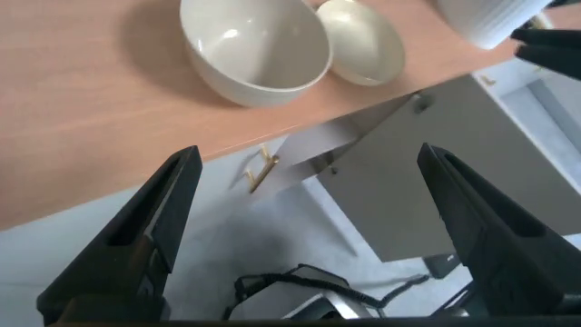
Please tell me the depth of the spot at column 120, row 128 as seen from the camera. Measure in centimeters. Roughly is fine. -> 22 cm.
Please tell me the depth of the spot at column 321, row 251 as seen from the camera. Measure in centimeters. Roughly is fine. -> 110 cm.
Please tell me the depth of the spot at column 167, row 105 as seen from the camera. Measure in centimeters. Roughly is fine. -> 25 cm.
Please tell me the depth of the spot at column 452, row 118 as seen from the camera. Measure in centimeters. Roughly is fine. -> 60 cm.
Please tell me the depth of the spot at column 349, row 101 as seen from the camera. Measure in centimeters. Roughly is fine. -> 33 cm.
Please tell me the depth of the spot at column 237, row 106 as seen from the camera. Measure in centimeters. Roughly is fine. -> 27 cm.
